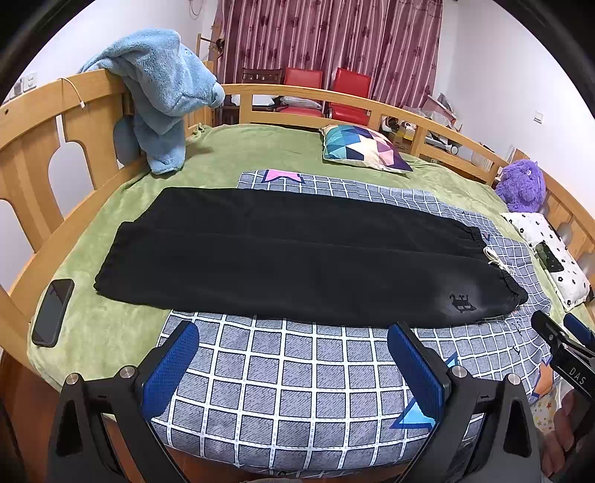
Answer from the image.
(1) Which is nearer to us in this shot, the green blanket located at (112, 327) or the point at (430, 261)?
Solution: The green blanket located at (112, 327)
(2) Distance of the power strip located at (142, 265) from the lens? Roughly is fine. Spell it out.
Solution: Not in frame
(3) If you measured straight from the point at (350, 70) to the point at (453, 291) with a ruler, what would you get? Roughly is fine. Spell it out.
Solution: Ninety-three inches
(4) Please tell me the depth of the point at (285, 151) as seen from the camera. Roughly is fine. Spell it out.
Solution: Thirty-two inches
